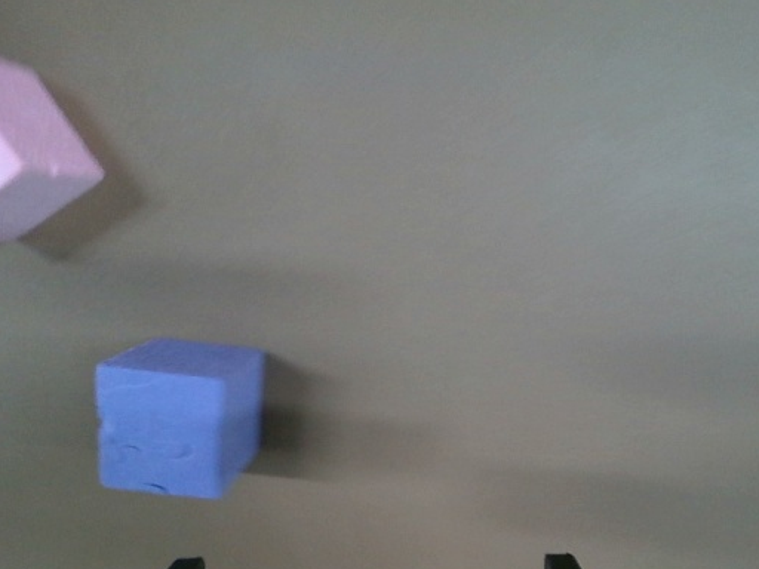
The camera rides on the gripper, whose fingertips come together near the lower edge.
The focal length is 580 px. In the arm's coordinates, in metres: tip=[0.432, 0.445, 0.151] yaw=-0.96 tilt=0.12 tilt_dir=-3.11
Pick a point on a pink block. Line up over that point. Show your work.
Pink block: at (15, 163)
Spot straight below the gripper: (411, 407)
Error right in the picture ~ -0.150 m
Error up in the picture ~ 0.121 m
Picture right, in the arm's axes = (cos(yaw), sin(yaw)) = (cos(-0.96), sin(-0.96)) = (0.574, -0.819)
Picture up, in the arm's axes = (-sin(yaw), cos(yaw)) = (0.819, 0.574)
Move = error right * picture right + error up * picture up = -0.150 * (0.574, -0.819) + 0.121 * (0.819, 0.574) = (0.013, 0.192) m
Target = tip + move = (0.432, 0.445) + (0.013, 0.192) = (0.445, 0.637) m
Distance to move = sqrt(0.013**2 + 0.192**2) = 0.192 m
Lined up before the move (within 0.02 m)? 0.192 >= 0.02, so no
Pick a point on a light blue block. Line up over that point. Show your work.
Light blue block: at (177, 400)
Spot straight below the gripper: (411, 407)
Error right in the picture ~ -0.097 m
Error up in the picture ~ 0.022 m
Picture right, in the arm's axes = (cos(yaw), sin(yaw)) = (cos(-0.96), sin(-0.96)) = (0.574, -0.819)
Picture up, in the arm's axes = (-sin(yaw), cos(yaw)) = (0.819, 0.574)
Move = error right * picture right + error up * picture up = -0.097 * (0.574, -0.819) + 0.022 * (0.819, 0.574) = (-0.038, 0.092) m
Target = tip + move = (0.432, 0.445) + (-0.038, 0.092) = (0.394, 0.537) m
Distance to move = sqrt((-0.038)**2 + 0.092**2) = 0.100 m
Lined up before the move (within 0.02 m)? 0.100 >= 0.02, so no
